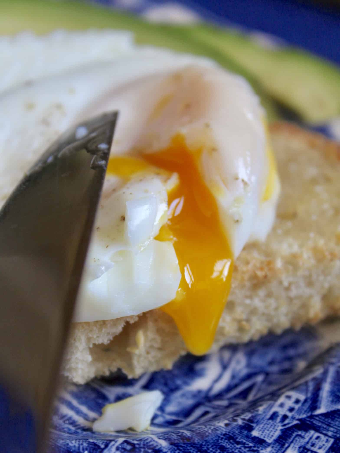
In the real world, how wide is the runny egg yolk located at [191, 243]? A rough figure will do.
12 mm.

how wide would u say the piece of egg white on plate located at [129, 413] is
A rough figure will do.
6 mm.

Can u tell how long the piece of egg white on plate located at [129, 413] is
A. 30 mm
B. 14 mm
B

